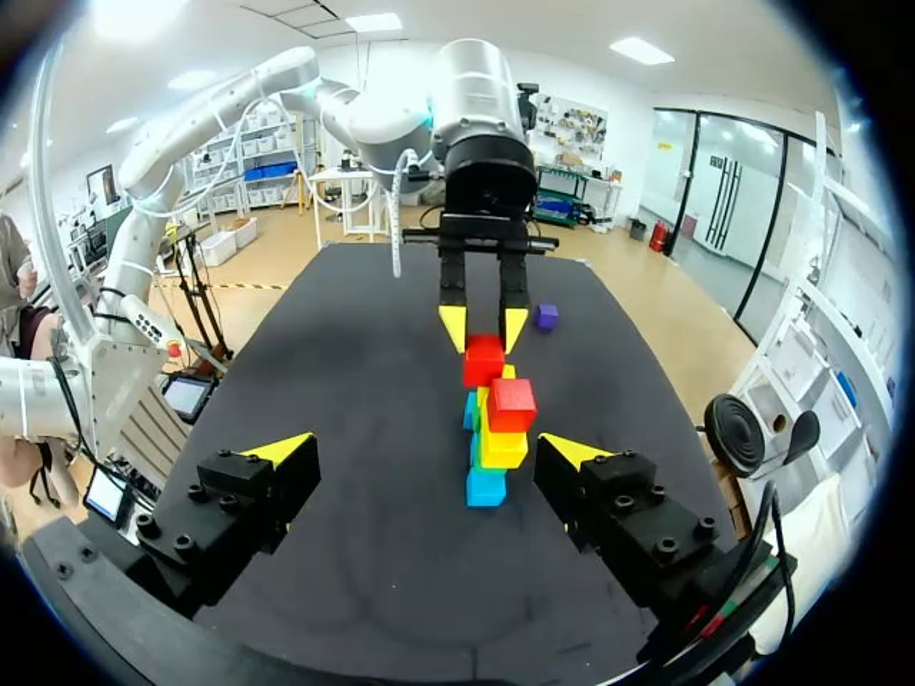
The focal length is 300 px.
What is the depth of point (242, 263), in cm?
232.9
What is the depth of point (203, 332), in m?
1.296
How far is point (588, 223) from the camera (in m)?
3.875
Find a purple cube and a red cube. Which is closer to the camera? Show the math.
Purple cube: pixel (548, 313), depth ≈ 46.7 cm
Red cube: pixel (509, 403), depth ≈ 20.3 cm
Comparison: 20.3 < 46.7
Closer to the camera: red cube
